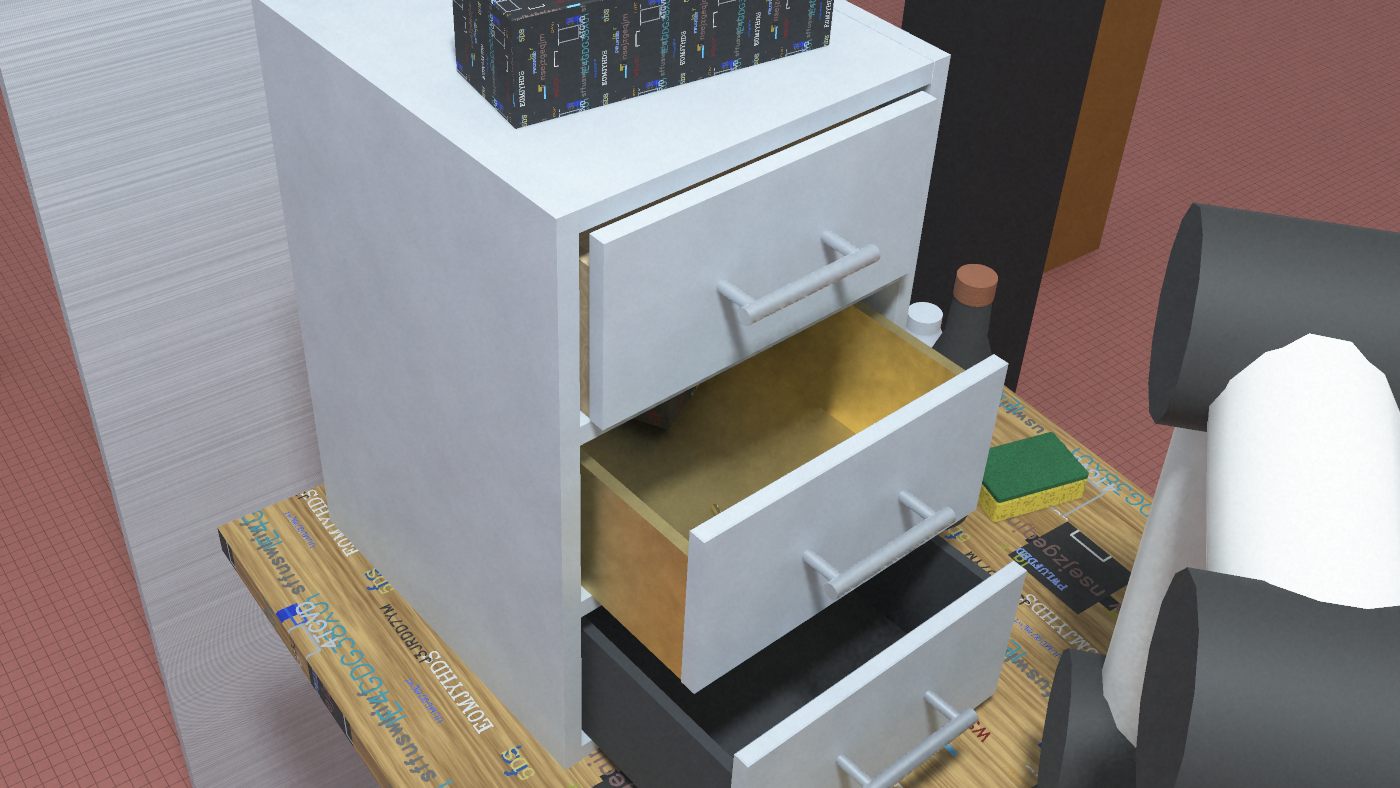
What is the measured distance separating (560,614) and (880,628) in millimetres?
291

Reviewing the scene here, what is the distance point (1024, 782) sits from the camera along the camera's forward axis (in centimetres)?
106.4

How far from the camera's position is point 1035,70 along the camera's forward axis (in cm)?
226.6

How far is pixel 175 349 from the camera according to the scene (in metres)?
1.475

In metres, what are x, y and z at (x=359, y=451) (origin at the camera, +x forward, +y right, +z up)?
(1.113, -0.245, -0.041)

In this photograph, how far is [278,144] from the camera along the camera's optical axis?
39.40 inches

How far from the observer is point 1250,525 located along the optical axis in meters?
0.648

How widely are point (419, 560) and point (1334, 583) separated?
2.203 ft

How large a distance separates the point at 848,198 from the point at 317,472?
938mm

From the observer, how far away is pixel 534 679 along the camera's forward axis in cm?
103.1

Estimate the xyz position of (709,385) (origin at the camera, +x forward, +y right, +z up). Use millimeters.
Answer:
(1123, 7, 6)

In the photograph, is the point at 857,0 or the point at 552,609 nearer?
the point at 552,609

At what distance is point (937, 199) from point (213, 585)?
1.252 meters

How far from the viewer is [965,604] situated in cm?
99.5

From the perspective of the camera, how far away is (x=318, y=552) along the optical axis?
1200 mm

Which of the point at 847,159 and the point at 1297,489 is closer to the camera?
the point at 1297,489

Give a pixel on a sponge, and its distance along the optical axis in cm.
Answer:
(1030, 477), 126.1 cm

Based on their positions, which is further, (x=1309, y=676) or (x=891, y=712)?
(x=891, y=712)
